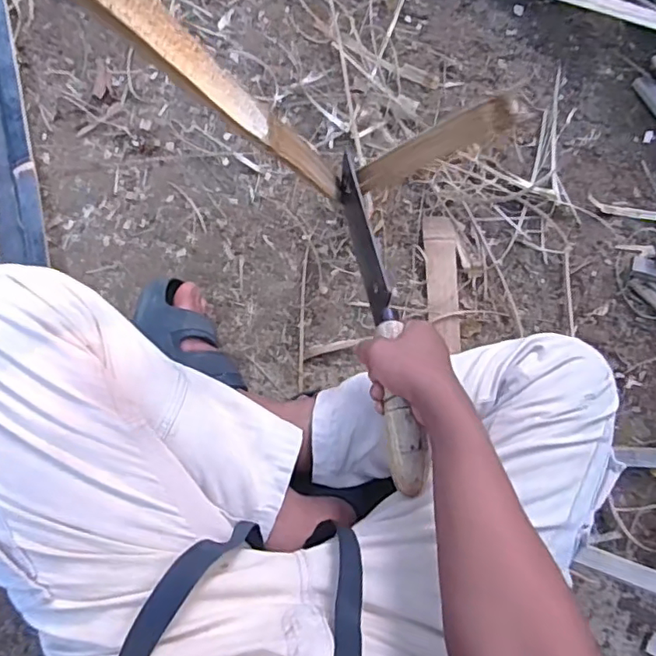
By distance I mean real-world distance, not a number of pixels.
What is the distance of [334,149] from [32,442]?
1.753 feet

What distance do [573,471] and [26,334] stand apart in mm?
493

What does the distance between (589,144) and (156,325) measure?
627 millimetres

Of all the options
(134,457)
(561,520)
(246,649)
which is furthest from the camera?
(561,520)

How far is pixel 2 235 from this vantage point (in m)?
0.768

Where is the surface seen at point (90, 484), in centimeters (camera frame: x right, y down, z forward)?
(-18.1, 11.9, 44.9)

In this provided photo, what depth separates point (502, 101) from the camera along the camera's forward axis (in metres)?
0.489

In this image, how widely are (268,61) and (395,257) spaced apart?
331 mm

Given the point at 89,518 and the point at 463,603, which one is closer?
the point at 463,603

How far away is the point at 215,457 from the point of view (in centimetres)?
52.6

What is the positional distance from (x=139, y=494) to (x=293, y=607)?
15.0cm

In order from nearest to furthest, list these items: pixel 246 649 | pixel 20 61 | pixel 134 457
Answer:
1. pixel 246 649
2. pixel 134 457
3. pixel 20 61

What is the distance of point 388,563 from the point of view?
50.2 cm

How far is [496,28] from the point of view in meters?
0.812

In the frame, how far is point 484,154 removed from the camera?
0.789 meters

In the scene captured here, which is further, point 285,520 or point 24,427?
point 285,520

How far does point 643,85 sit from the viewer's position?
793 millimetres

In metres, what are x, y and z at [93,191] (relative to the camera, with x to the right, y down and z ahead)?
(-0.318, -0.186, 0.791)

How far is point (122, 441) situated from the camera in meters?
0.463

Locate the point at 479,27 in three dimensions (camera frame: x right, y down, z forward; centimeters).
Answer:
(21.8, -43.2, 81.4)

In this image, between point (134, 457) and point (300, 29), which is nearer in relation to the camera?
point (134, 457)

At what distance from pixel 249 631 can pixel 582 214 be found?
654 mm

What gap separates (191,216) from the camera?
2.565 feet
